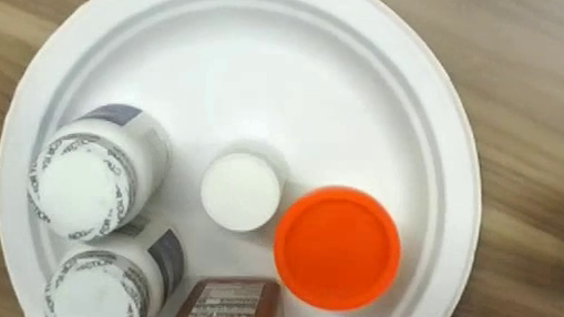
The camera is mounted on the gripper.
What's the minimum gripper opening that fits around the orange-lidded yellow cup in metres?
A gripper closing on the orange-lidded yellow cup needs an opening of about 0.050 m.
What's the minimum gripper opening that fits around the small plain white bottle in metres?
A gripper closing on the small plain white bottle needs an opening of about 0.033 m.
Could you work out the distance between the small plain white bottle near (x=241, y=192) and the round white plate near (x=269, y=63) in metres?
The small plain white bottle and the round white plate are 0.073 m apart.
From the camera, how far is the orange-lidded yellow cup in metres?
The estimated depth of the orange-lidded yellow cup from the camera is 0.328 m.
